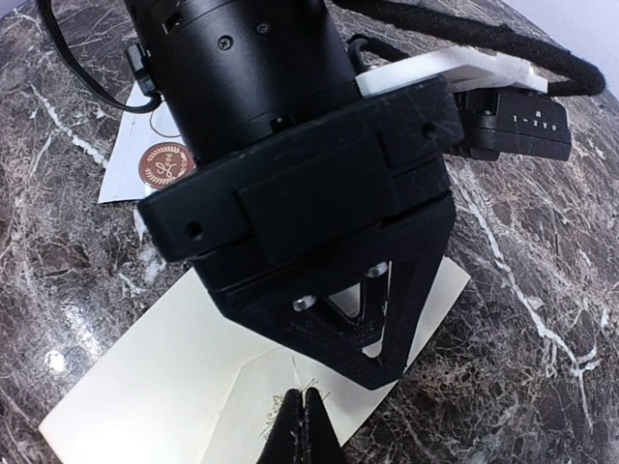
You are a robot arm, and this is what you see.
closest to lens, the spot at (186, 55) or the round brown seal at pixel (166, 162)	spot at (186, 55)
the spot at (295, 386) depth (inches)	5.4
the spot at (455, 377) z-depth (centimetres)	14.3
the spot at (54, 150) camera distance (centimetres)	17.8
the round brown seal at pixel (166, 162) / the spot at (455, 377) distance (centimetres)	19.3
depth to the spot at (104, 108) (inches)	7.6
